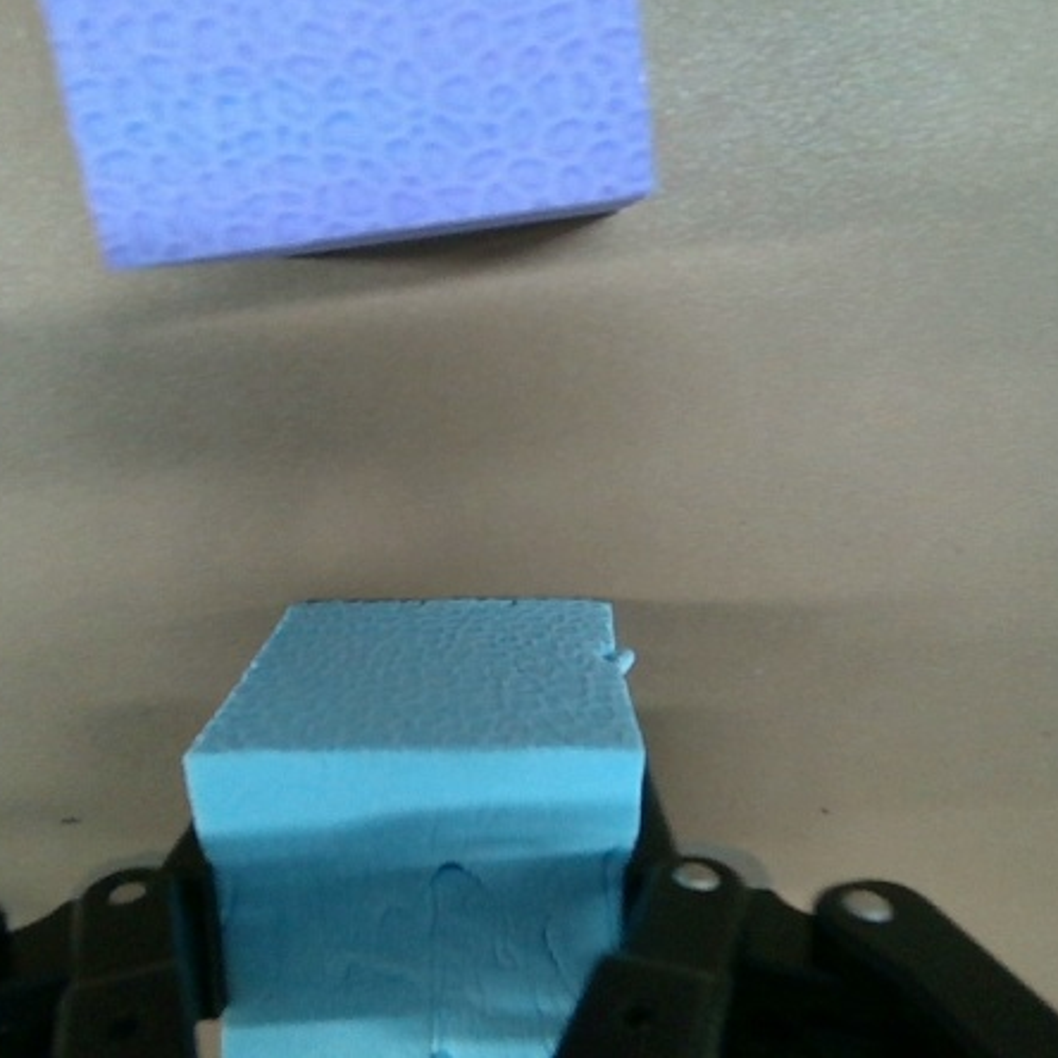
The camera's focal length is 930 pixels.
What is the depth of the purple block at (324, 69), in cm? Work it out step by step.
Actual size ~ 5.7 cm
Opposite edges: (62, 93), (641, 41)
Size in the image = sqrt((641 - 62)**2 + (93 - 41)**2) = 581 px
Depth = focal length * actual size / size in the image = 930 * 5.7 / 581 = 9.1 cm
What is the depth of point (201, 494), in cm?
16.1
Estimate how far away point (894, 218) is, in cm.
14.4
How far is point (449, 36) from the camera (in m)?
0.087
